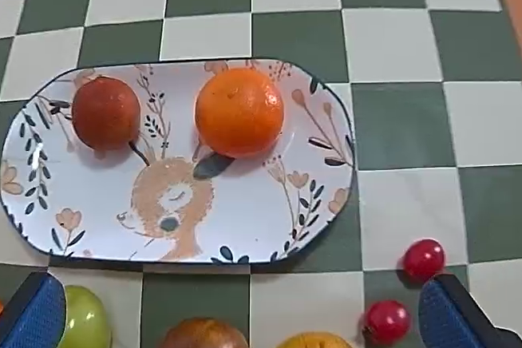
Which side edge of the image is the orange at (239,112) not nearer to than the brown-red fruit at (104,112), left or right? left
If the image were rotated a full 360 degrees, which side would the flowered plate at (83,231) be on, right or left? left
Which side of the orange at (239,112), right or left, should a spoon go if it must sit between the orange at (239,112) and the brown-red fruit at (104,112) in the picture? left
